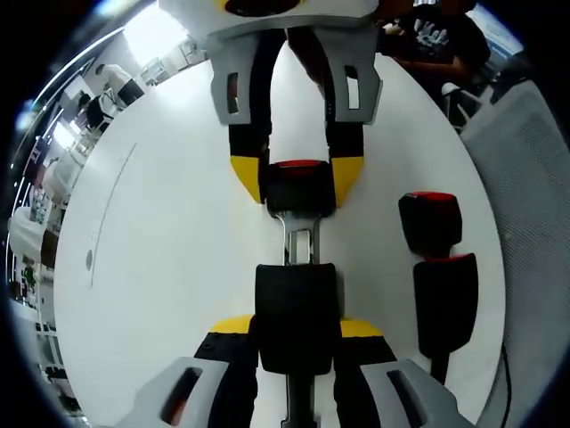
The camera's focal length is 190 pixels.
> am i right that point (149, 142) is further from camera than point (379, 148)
Yes.
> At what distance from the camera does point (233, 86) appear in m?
0.090 m.
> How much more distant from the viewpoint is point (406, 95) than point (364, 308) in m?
0.075 m.
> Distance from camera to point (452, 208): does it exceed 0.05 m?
Yes.
